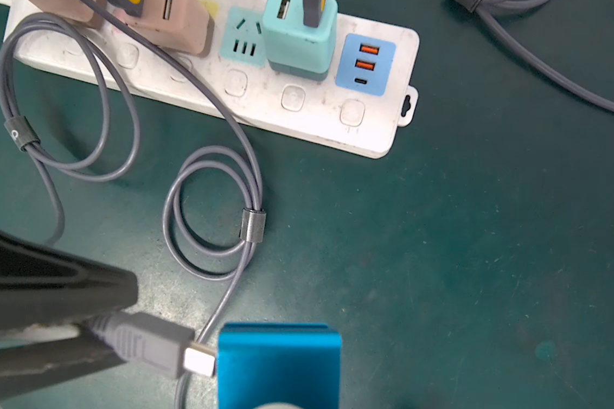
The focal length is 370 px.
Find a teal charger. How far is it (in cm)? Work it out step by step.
Location: (300, 47)
Endpoints: (261, 24), (335, 41)
Size in pixels = √((335 - 261)² + (41 - 24)²) = 76 px
Actual size ≈ 4.3 cm
Depth = focal length × actual size / size in pixels = 370 × 4.3 / 76 = 20.9 cm
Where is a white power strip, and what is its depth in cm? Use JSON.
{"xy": [321, 112], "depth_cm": 25.2}
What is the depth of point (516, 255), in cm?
26.5
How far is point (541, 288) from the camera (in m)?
0.263
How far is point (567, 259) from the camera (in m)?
0.260
